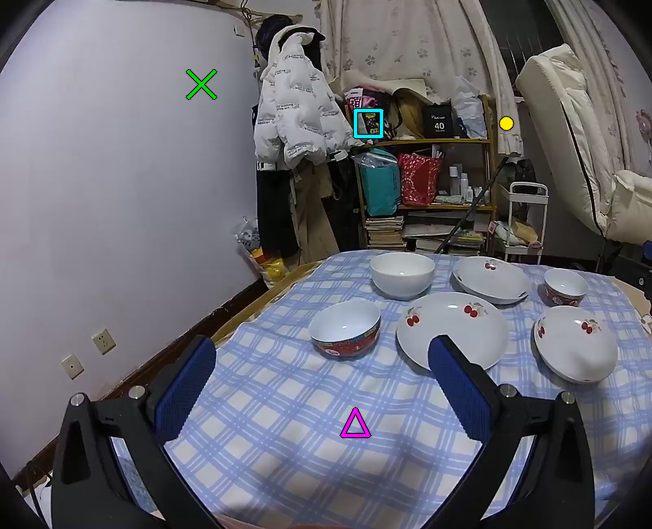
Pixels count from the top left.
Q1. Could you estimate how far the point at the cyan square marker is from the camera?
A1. Maybe 1051 mm.

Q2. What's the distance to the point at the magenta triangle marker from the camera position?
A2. I'd estimate 263 mm.

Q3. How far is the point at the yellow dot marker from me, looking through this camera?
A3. Estimated at 740 mm.

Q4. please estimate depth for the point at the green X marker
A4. The depth is 952 mm.

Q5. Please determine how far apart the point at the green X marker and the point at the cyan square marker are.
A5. That's roughly 907 mm.

